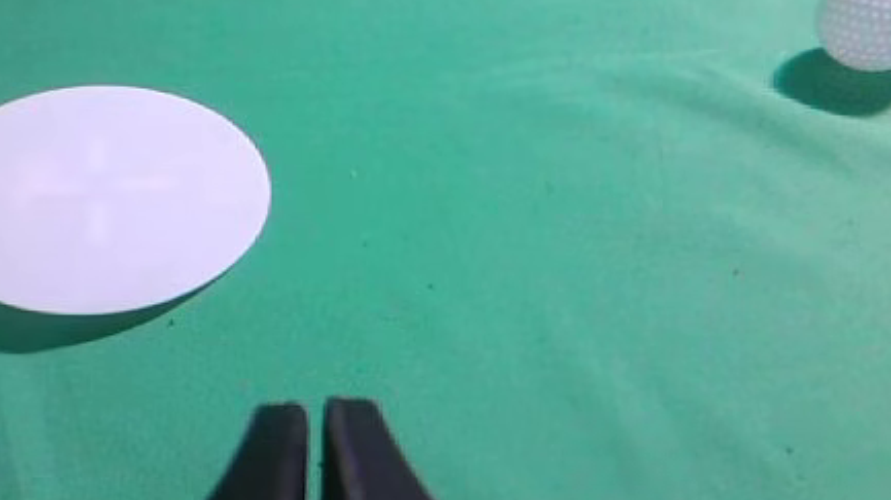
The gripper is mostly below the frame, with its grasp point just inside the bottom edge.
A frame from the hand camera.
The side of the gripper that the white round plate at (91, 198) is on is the left.
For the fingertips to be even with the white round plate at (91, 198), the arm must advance 22.4 centimetres.
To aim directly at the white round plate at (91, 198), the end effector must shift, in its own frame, down.
